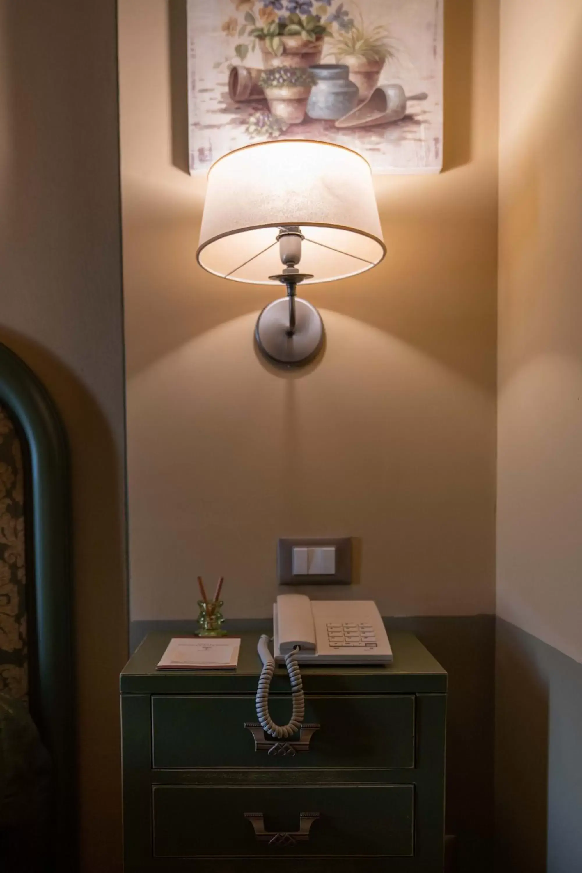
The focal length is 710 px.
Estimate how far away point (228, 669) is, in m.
1.031
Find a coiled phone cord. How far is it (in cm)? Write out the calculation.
Pixel: (266, 686)
Edges: (265, 634), (285, 738)
Size in the image = √((285 − 265)² + (738 − 634)²) = 106 px
Real size ≈ 14.4 cm
Distance = focal length × real size / size in the image = 710 × 14.4 / 106 = 96.5 cm
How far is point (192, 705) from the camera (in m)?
1.013
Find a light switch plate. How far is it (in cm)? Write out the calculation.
Pixel: (314, 561)
Edges: (277, 561), (351, 560)
Size in the image = √((351 − 277)² + (561 − 560)²) = 74 px
Real size ≈ 12.6 cm
Distance = focal length × real size / size in the image = 710 × 12.6 / 74 = 120.9 cm
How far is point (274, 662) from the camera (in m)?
1.010
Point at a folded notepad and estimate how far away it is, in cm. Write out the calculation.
Pixel: (201, 654)
Edges: (161, 656), (239, 650)
Size in the image = √((239 − 161)² + (656 − 650)²) = 78 px
Real size ≈ 11.7 cm
Distance = focal length × real size / size in the image = 710 × 11.7 / 78 = 106.5 cm
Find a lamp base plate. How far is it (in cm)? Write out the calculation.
Pixel: (281, 337)
Edges: (257, 321), (322, 344)
Size in the image = √((322 − 257)² + (344 − 321)²) = 69 px
Real size ≈ 11.7 cm
Distance = focal length × real size / size in the image = 710 × 11.7 / 69 = 120.4 cm
